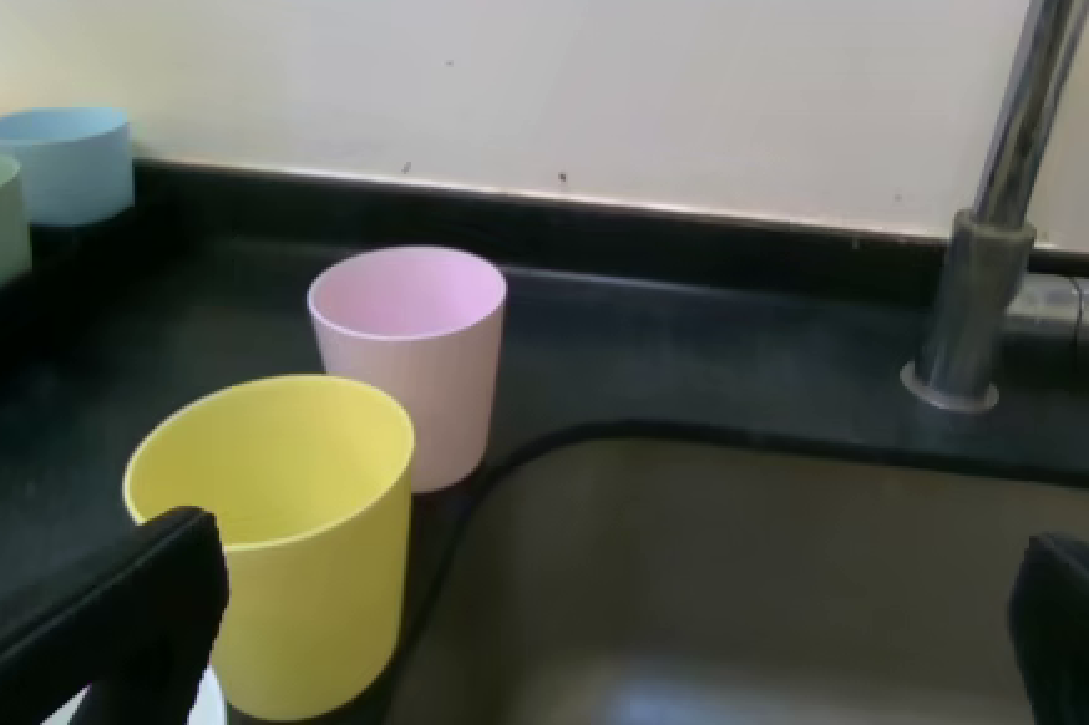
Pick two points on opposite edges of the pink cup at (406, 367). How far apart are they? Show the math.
Physical size ≈ 6.5 cm
Opposite edges: (323, 359), (494, 376)
Size in the image = √((494 − 323)² + (376 − 359)²) = 172 px
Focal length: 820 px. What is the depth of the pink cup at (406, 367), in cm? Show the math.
Distance = focal length × physical size / size in the image = 820 × 6.5 / 172 = 31.0 cm
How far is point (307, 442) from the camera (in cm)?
26.2
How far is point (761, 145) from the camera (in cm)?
49.3
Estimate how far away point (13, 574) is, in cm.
28.5
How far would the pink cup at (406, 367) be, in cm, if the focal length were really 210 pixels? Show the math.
Distance = focal length × physical size / size in the image = 210 × 6.5 / 172 = 7.9 cm
